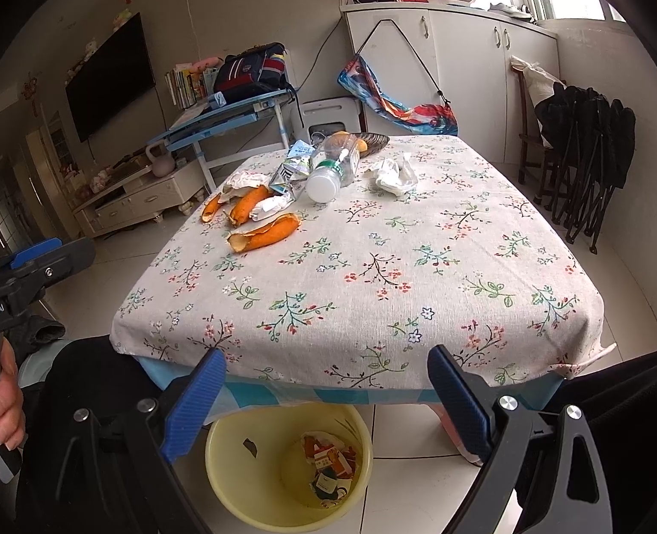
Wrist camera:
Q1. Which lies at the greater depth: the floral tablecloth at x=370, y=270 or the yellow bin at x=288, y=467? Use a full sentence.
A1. Measured from the camera, the farther of the floral tablecloth at x=370, y=270 and the yellow bin at x=288, y=467 is the yellow bin.

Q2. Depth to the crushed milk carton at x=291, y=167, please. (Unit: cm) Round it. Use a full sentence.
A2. In camera coordinates, the crushed milk carton at x=291, y=167 has a depth of 32 cm.

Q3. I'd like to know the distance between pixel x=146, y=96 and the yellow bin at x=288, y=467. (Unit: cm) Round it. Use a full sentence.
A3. The 3D distance between pixel x=146, y=96 and the yellow bin at x=288, y=467 comes to 229 cm.

